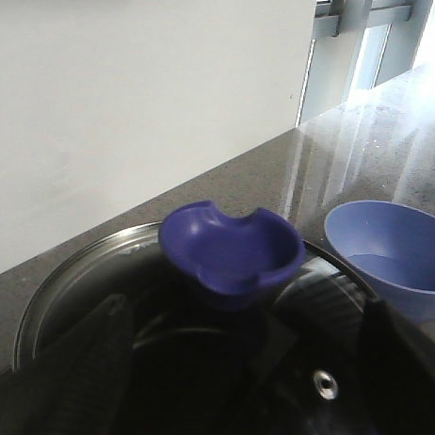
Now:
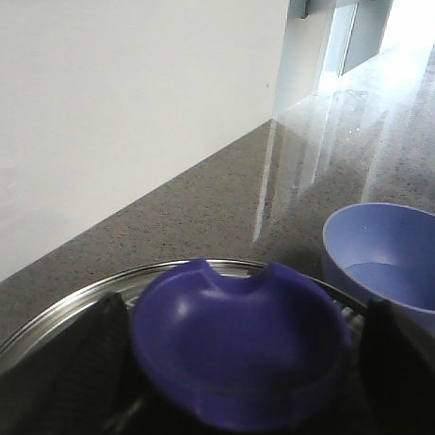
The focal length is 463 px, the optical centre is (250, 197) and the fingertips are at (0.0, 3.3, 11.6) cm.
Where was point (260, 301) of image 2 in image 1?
[248, 232]
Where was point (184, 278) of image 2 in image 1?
[196, 211]
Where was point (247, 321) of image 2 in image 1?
[237, 242]
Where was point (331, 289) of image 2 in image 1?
[318, 249]
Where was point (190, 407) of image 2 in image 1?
[194, 272]
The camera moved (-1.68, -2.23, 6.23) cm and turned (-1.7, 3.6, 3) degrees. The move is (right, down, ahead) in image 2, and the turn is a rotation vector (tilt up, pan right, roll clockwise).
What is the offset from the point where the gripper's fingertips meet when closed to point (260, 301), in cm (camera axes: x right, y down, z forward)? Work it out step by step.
Same point in image 1: (248, 232)
Lens distortion: small
Without the rotation = (248, 232) rotated by (1.7, -3.6, -3) degrees = (220, 219)
Disparity in y = 219 − 301 = -82 px
Pixels from centre = 219 − 197 = 22 px
Depth = (focal length × move down − pixels from centre × move ahead) ÷ disparity = (463 × (-2.23) − 22 × 6.23) ÷ (-82) = (-1032.49 − 137.06) ÷ (-82) = -1169.55 ÷ (-82) = 14.3 cm
Right of the camera = (x − centre x) × depth ÷ focal length = (260 − 250) × 14.3 ÷ 463 = 0.3 cm
Down from the camera = (y − centre y) × depth ÷ focal length = (301 − 197) × 14.3 ÷ 463 = 3.2 cm
From the fingertips = (right, down, depth) − fingertips = (0.3, 3.2, 14.3) − (0.0, 3.3, 11.6) = (0.3, -0.1, 2.7) cm
Would closing now pinch that exact spot? no
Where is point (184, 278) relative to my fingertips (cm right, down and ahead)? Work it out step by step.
Same point in image 1: (196, 211)
Lens distortion: small
Without the rotation = (196, 211) rotated by (1.7, -3.6, -3) degrees = (167, 201)
Disparity in y = 201 − 278 = -77 px
Pixels from centre = 201 − 197 = 4 px
Depth = (focal length × move down − pixels from centre × move ahead) ÷ disparity = (463 × (-2.23) − 4 × 6.23) ÷ (-77) = (-1032.49 − 24.92) ÷ (-77) = -1057.41 ÷ (-77) = 13.7 cm
Right of the camera = (x − centre x) × depth ÷ focal length = (184 − 250) × 13.7 ÷ 463 = -2.0 cm
Down from the camera = (y − centre y) × depth ÷ focal length = (278 − 197) × 13.7 ÷ 463 = 2.4 cm
From the fingertips = (right, down, depth) − fingertips = (-2.0, 2.4, 13.7) − (0.0, 3.3, 11.6) = (-2.0, -0.9, 2.1) cm
Would closing now pinch that exact spot? no
